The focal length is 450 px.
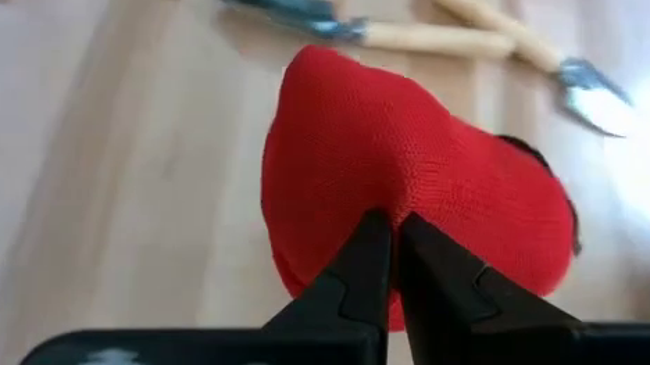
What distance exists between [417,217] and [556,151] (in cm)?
21.2

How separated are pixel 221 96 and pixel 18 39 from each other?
0.096 metres

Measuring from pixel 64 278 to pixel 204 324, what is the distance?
59 mm

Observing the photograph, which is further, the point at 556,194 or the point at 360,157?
the point at 556,194

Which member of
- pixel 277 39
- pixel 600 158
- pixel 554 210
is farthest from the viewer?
pixel 600 158

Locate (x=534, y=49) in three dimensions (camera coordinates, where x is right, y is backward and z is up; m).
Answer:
(0.137, -0.284, 0.088)

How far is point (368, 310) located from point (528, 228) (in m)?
0.098

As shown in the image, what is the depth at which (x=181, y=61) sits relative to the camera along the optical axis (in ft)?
0.767

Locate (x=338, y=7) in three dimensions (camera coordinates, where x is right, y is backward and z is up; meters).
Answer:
(0.008, -0.269, 0.106)

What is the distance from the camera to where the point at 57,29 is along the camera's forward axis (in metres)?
0.224

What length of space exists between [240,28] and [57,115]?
0.326ft

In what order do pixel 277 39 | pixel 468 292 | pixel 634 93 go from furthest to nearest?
1. pixel 634 93
2. pixel 277 39
3. pixel 468 292

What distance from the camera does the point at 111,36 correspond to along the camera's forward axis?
0.229 meters

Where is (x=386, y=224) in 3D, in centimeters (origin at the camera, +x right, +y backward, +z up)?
(1.3, -9.8, -0.9)

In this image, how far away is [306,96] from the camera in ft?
0.444

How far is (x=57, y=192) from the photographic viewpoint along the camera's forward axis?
0.201 m

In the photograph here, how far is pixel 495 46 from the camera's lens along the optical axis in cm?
27.0

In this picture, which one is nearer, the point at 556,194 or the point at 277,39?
the point at 556,194

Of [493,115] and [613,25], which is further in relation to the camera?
[613,25]

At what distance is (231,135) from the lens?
0.227 metres

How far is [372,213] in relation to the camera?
0.104 m

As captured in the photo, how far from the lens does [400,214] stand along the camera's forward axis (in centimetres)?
11.3

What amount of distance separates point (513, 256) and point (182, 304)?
0.443 feet
